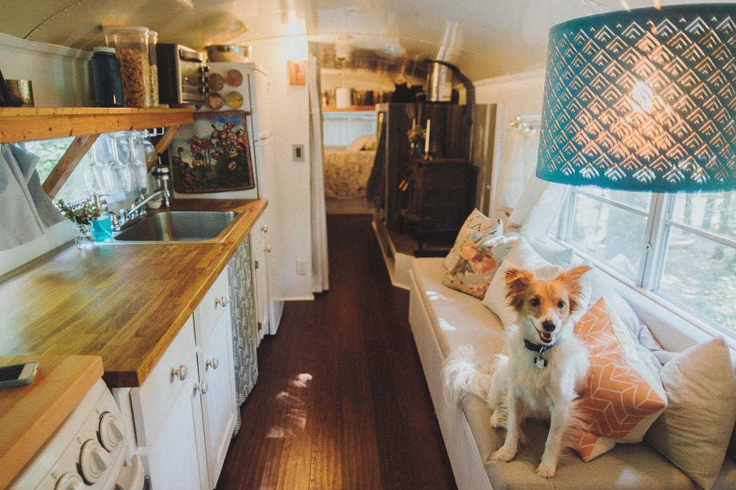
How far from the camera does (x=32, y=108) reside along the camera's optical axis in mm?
1221

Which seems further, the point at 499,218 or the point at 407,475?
the point at 499,218

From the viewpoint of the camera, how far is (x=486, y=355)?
2.04 meters

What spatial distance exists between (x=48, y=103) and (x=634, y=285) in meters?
2.64

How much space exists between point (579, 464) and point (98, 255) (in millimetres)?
1908

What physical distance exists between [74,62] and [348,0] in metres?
1.46

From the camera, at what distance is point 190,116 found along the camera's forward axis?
2721 mm

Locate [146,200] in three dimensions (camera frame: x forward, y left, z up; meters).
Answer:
(2.56, 1.22, 0.25)

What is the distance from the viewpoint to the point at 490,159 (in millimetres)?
3843

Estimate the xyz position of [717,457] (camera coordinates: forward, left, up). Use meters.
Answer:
(1.34, -0.97, -0.59)

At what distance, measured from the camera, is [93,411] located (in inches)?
38.5

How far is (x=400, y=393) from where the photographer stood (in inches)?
105

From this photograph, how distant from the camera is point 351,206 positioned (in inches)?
281

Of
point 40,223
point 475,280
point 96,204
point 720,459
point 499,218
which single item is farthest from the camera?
point 499,218

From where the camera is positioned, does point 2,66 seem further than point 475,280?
No

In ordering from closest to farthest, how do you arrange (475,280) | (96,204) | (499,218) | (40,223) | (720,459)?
(720,459), (40,223), (96,204), (475,280), (499,218)

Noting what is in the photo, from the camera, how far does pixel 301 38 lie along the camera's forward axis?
3419mm

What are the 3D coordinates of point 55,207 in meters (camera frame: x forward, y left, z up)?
(1.78, 1.20, 0.14)

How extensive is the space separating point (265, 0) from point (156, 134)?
37.3 inches

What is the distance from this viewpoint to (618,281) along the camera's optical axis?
92.4 inches

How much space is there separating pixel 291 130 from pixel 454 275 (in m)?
1.68

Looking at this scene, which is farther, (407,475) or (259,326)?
(259,326)

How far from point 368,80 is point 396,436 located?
5.73m
